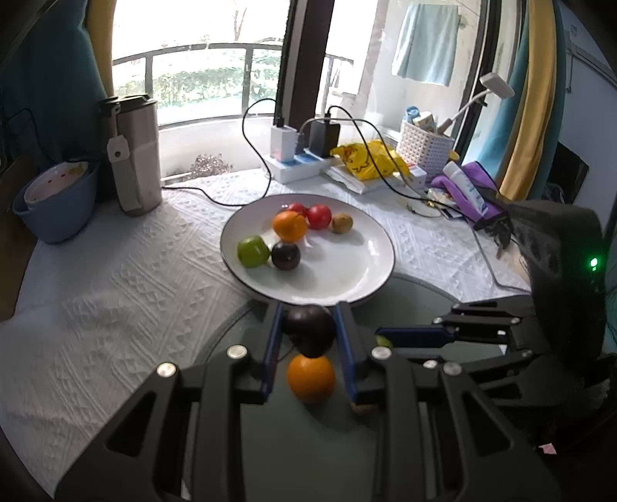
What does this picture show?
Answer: A robotic gripper holds a dark round fruit over a table near a window, with a plate of colorful fruit and various household items around it.
What is the depth value of point (x=187, y=206) in mm? Roughly is fine. Format: JSON
Answer: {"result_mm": 300}
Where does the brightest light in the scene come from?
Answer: It comes from the window at the back, which looks washed out.
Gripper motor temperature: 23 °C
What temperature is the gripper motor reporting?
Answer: The gripper motor is reporting 23 °C.
How far are the steel tumbler at (x=132, y=155) and the green fruit at (x=253, y=251) from each other in mm? Roughly is fine. Format: JSON
Answer: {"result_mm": 198}
Find the distance between the dark purple plum at (x=310, y=329) and the camera. Give it in mm. Roughly is fine. Format: JSON
Answer: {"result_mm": 110}
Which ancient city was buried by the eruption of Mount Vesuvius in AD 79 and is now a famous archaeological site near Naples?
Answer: Pompeii
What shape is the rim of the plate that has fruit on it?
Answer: The rim is round, appearing oval from this angle.
From the camera, how far is the white basket at (x=424, y=146) in mm? Roughly is fine. Format: JSON
Answer: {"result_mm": 404}
